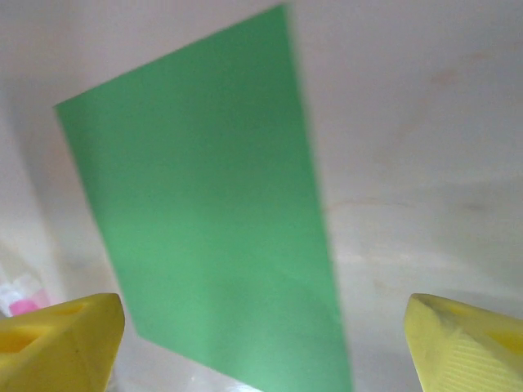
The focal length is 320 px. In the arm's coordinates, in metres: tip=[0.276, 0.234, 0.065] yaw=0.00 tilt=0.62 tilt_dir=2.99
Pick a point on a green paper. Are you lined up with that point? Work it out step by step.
Green paper: at (189, 147)
Going straight down, the gripper lands at: (332, 243)
Error right in the picture ≈ -0.077 m
Error up in the picture ≈ 0.030 m
Picture right, in the arm's axes = (cos(yaw), sin(yaw)) = (cos(0.00), sin(0.00)) = (1.000, 0.000)
Picture up, in the arm's axes = (-sin(yaw), cos(yaw)) = (0.000, 1.000)
Move = error right × picture right + error up × picture up = -0.077 × (1.000, 0.000) + 0.030 × (0.000, 1.000) = (-0.077, 0.030) m
Goal = tip + move = (0.276, 0.234) + (-0.077, 0.030) = (0.199, 0.264) m
Distance to move = √((-0.077)² + 0.030²) = 0.083 m
Lined up (within 0.02 m)? 0.083 ≥ 0.02, so no
